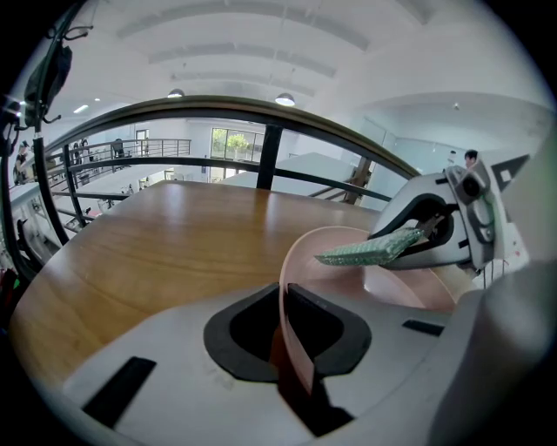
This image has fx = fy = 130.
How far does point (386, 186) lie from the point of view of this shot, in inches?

117.9 inches

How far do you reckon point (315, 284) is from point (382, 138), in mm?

4502 millimeters

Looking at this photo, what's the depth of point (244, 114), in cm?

35.9 centimeters

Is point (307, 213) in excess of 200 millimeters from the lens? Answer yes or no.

yes

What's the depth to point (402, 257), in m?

0.105 meters

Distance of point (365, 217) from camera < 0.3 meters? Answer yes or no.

no

